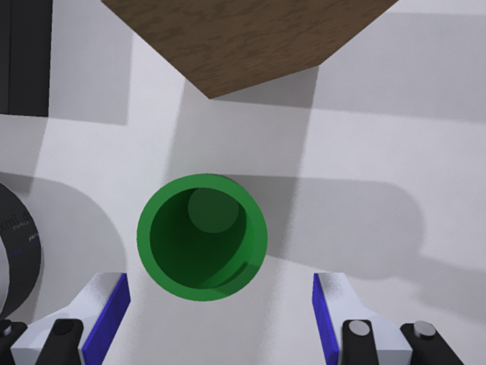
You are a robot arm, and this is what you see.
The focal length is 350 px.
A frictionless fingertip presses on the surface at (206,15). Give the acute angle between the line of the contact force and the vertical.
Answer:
90 degrees
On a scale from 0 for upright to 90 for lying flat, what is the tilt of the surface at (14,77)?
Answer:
0 degrees
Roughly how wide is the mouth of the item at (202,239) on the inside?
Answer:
3.9 cm
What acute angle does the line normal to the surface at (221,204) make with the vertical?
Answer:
0 degrees
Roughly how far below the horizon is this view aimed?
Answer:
81 degrees
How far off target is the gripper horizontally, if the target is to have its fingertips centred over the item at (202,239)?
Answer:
1.1 cm
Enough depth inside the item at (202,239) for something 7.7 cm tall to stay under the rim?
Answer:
no
